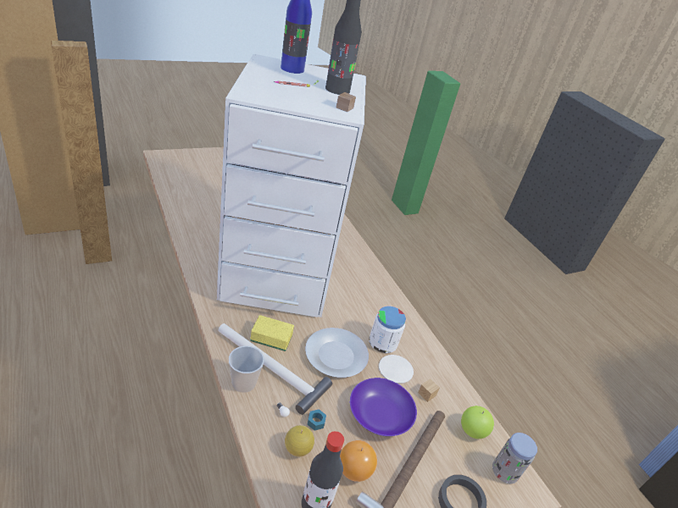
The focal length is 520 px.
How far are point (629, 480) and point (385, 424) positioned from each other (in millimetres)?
1510

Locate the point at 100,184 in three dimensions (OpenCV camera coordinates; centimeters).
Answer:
(-106.3, -31.2, 231.3)

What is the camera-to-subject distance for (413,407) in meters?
1.228

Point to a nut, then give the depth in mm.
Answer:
(314, 423), 1157 mm

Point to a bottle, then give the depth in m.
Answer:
(325, 474), 0.925 m

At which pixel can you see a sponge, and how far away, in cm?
(272, 333), 131.9 cm

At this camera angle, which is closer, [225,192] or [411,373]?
[225,192]

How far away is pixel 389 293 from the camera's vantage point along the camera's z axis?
1.582 m

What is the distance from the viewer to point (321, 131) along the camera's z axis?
1.102m

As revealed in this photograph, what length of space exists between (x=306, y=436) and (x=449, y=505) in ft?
1.060

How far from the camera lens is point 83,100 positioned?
206.6 cm

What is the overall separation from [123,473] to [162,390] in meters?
0.354

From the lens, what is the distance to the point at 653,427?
2.364 meters

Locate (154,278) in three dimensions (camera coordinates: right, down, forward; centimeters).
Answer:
(-90.7, 11.9, 255.3)

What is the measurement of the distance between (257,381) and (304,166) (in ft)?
1.714

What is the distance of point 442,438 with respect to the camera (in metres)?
1.210

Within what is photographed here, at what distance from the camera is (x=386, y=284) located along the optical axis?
1.611 metres

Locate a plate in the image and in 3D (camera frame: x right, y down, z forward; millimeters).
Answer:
(336, 352), at (-6, 257, 1353)

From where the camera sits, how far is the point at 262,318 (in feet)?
4.436

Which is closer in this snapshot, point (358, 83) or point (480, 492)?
point (480, 492)

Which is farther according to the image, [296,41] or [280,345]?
[280,345]
